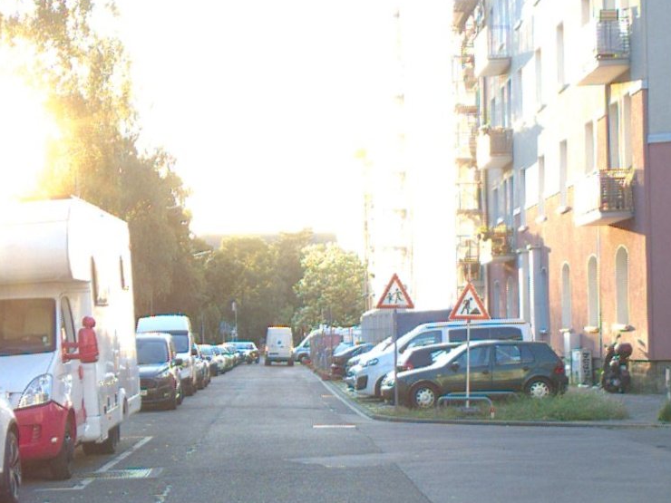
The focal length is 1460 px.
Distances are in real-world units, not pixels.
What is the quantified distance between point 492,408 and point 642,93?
35.4ft

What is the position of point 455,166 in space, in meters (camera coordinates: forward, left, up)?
(60.22, -4.91, 3.31)

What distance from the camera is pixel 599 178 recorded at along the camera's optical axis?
3584 centimetres

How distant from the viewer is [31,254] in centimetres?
1647

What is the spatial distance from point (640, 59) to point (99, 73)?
508 inches

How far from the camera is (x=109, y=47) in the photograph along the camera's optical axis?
34.1 meters

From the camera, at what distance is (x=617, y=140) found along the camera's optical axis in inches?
1514

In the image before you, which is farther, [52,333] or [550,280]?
[550,280]

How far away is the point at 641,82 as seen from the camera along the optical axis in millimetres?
35056

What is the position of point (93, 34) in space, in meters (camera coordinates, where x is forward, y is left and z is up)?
(30.79, 5.04, 4.29)

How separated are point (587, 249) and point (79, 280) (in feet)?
88.9

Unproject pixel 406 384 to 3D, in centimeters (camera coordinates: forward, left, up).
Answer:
(3165, -154, -275)

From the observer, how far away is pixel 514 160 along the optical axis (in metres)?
54.0

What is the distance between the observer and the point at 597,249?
134ft

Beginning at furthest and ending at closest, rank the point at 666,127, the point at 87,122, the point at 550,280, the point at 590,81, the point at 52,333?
the point at 550,280, the point at 590,81, the point at 666,127, the point at 87,122, the point at 52,333

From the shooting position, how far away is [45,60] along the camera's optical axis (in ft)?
103

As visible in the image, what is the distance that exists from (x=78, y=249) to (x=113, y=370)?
2.92m

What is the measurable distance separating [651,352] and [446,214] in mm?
27951

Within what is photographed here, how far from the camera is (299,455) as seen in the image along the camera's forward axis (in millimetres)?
19782

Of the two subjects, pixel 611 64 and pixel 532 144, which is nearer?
pixel 611 64

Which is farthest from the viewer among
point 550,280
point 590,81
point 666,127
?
point 550,280

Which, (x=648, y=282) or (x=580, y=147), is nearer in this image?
(x=648, y=282)

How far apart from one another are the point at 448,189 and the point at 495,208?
334cm
